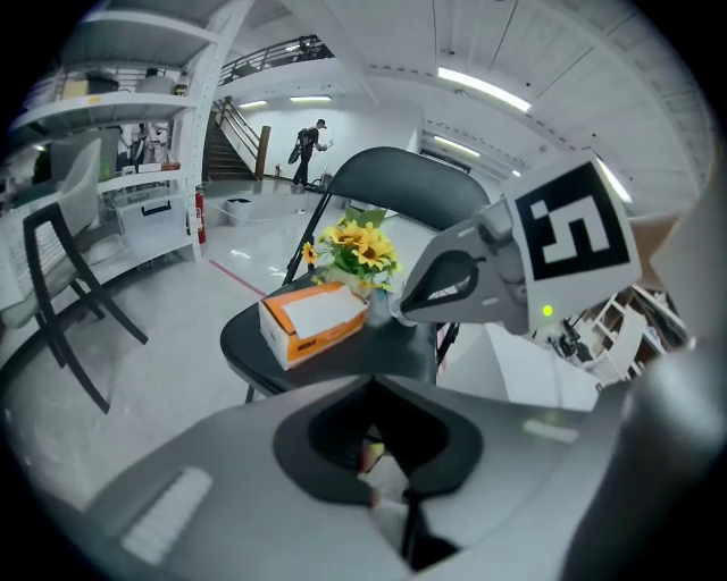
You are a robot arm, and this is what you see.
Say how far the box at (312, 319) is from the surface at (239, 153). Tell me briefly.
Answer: The distance of the box at (312, 319) from the surface at (239, 153) is about 518.5 cm.
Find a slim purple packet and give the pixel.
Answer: I can't answer that: there isn't a slim purple packet in the photo.
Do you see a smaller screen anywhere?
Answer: No
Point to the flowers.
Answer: (358, 249)
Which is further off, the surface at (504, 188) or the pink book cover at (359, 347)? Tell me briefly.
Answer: This image doesn't seem to have a pink book cover in it.
